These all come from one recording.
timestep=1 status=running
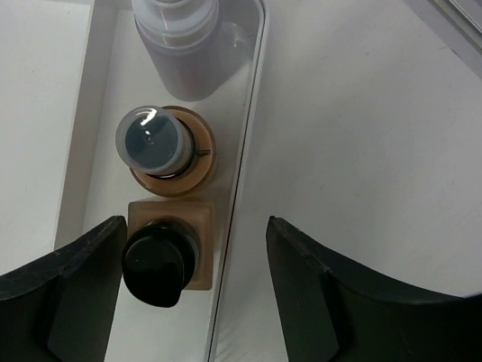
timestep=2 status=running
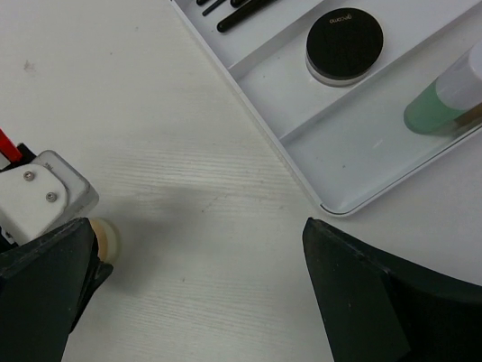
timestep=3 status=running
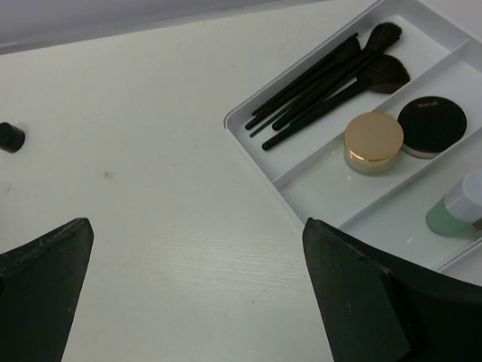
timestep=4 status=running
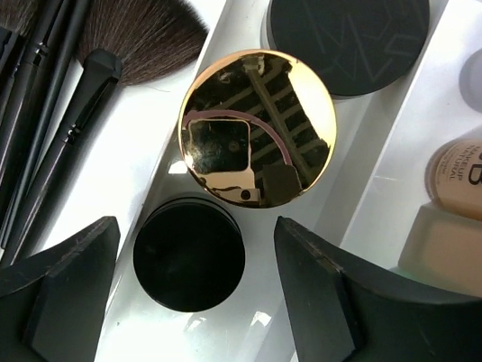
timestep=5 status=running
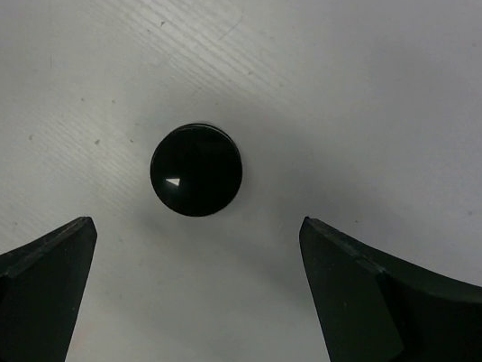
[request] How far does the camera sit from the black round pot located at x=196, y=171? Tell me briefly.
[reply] Looks like 0.172 m.
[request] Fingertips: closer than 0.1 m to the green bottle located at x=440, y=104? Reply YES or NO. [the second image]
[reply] NO.
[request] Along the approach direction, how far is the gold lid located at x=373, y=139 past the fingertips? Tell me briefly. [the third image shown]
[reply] Close to 0.183 m.
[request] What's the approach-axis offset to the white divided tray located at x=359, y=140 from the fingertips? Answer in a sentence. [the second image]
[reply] The white divided tray located at x=359, y=140 is 0.148 m ahead.
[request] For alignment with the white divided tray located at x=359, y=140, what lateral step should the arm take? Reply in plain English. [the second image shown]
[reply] For the white divided tray located at x=359, y=140: 0.145 m to the right.
